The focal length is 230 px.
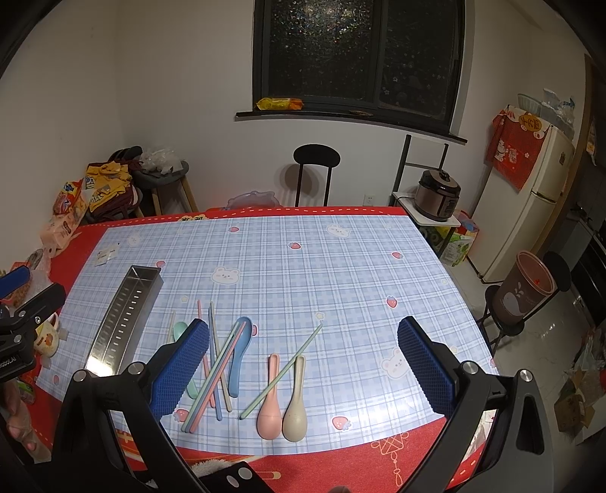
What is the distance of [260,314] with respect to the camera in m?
0.438

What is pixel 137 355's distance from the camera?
336 millimetres

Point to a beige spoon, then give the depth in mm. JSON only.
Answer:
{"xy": [296, 406], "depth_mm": 299}

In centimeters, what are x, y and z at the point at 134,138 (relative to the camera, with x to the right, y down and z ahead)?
(-103.0, -69.8, 103.3)

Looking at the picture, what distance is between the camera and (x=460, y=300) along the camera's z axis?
462mm

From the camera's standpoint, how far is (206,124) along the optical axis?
43.29 inches

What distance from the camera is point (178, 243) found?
57.5 cm

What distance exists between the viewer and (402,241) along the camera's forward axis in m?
0.622

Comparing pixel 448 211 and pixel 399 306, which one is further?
pixel 448 211

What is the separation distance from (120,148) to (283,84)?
3.464 ft

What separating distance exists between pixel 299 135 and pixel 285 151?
0.124 meters

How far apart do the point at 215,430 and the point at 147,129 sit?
1.487 meters

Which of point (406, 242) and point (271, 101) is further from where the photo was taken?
point (271, 101)

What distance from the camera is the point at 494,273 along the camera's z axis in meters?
1.364

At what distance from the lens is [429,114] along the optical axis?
1.286m

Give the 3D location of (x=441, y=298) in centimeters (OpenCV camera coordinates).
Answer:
(33.1, 10.9, 47.4)

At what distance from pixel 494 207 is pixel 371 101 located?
120.4 centimetres

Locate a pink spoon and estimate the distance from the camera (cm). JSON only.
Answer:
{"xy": [270, 402], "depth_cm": 30.1}

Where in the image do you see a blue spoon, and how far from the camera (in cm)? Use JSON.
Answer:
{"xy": [238, 352], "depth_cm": 36.0}
